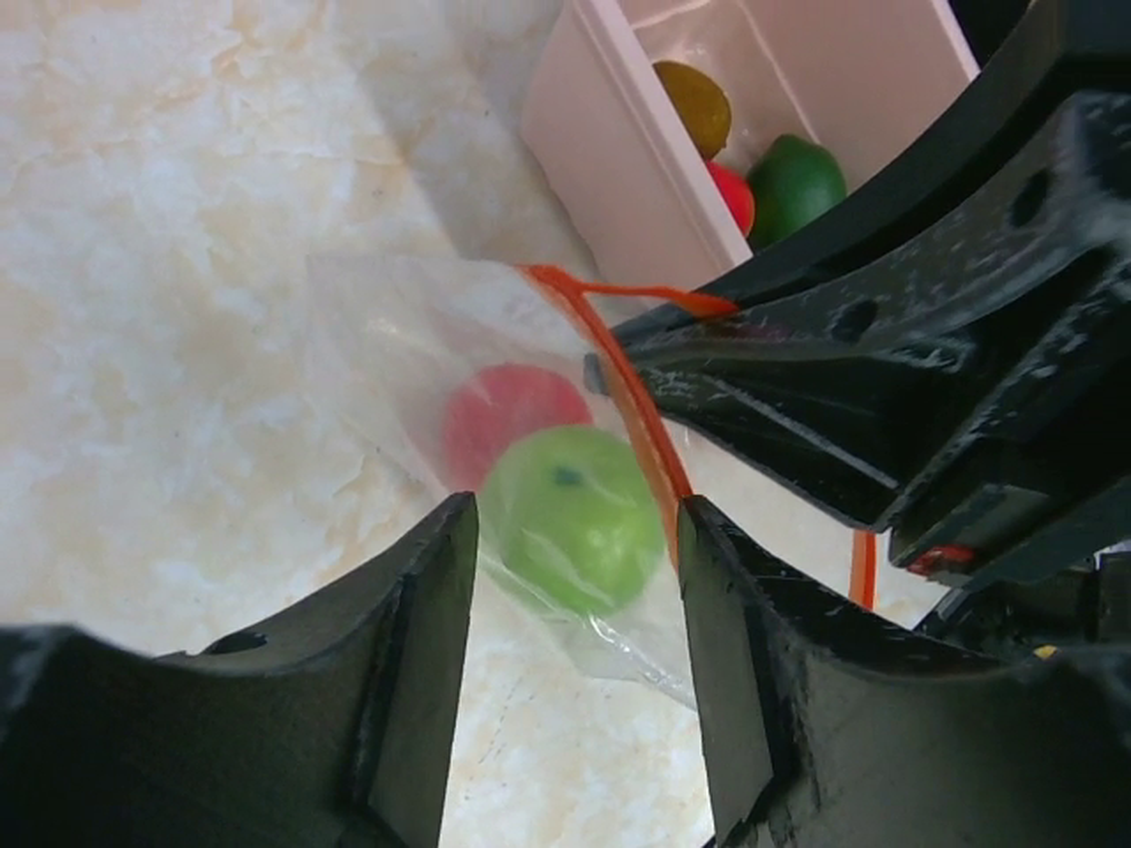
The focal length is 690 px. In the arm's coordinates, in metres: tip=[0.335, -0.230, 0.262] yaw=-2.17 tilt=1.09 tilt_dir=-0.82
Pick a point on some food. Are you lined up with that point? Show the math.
Food: at (700, 105)
Going straight down, the gripper lands at: (413, 533)
Gap right in the image: about 0.153 m
Gap up in the image: about 0.260 m
Image right, in the arm's axes = (cos(yaw), sin(yaw)) = (cos(-2.17), sin(-2.17)) = (-0.564, -0.826)
Image up, in the arm's axes = (-sin(yaw), cos(yaw)) = (0.826, -0.564)
Move = gap right * image right + gap up * image up = 0.153 * (-0.564, -0.826) + 0.260 * (0.826, -0.564) = (0.128, -0.273) m
Goal = tip + move = (0.335, -0.230) + (0.128, -0.273) = (0.463, -0.503) m
Length of the move = sqrt(0.128^2 + (-0.273)^2) = 0.302 m
Lined up (within 0.02 m)? 0.302 >= 0.02, so no
